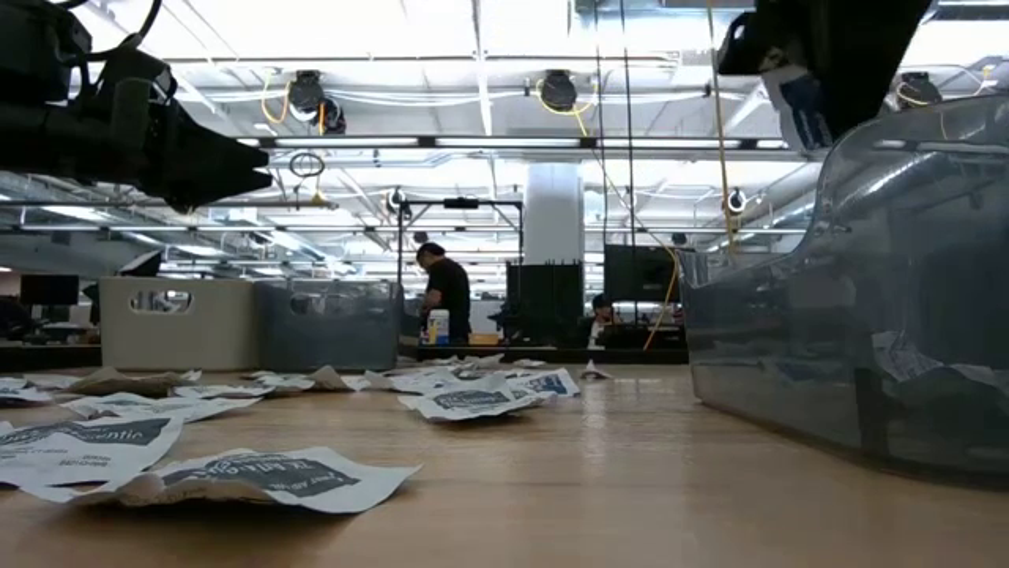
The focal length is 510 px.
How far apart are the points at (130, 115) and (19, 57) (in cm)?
12.7
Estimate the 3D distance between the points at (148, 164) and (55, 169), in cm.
10.2
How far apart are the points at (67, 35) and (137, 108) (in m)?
0.142
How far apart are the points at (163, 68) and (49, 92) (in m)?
0.088
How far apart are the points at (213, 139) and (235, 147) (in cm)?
1.6
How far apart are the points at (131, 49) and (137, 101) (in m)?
0.102
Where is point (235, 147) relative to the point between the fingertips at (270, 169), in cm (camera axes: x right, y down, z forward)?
-0.7, -0.8, -4.7
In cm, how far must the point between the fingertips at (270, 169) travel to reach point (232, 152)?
4.9
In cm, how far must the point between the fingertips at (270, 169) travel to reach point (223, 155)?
5.4
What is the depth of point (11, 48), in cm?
38.6
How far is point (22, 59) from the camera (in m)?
0.389
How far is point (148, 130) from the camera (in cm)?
36.3
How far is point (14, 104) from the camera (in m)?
0.386
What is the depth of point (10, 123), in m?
0.381
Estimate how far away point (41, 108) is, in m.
0.393
